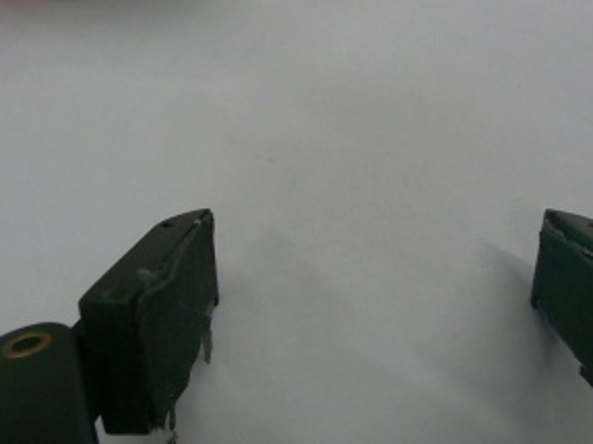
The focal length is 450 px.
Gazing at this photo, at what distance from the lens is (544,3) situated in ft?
0.514

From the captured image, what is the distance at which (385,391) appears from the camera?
101 millimetres

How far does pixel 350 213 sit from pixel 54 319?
0.251ft

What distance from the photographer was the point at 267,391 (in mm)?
103

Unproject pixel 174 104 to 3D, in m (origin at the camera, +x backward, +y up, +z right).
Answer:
(-0.143, 0.037, -0.037)

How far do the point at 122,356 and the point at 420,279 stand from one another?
2.90 inches

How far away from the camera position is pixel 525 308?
0.107m

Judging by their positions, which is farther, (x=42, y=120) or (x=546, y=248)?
(x=42, y=120)

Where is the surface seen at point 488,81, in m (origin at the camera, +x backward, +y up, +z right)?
(-0.140, 0.046, 0.063)

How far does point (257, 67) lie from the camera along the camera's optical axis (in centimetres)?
14.8

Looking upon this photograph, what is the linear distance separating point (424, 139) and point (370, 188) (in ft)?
0.080

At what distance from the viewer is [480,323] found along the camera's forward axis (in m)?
0.106

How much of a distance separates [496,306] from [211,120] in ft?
0.317

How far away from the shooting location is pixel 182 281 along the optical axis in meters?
0.077

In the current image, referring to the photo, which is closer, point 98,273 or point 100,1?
point 98,273

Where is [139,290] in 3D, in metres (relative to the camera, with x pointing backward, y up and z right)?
(-0.064, -0.009, -0.021)

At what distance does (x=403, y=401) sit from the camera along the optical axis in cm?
10.0

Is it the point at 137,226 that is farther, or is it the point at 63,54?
the point at 63,54

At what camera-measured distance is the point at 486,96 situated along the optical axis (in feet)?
0.451

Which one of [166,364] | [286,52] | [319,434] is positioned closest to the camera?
[166,364]

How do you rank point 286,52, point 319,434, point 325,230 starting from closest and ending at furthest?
point 319,434 → point 325,230 → point 286,52

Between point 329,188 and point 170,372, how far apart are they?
7.0cm

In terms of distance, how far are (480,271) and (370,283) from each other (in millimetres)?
29
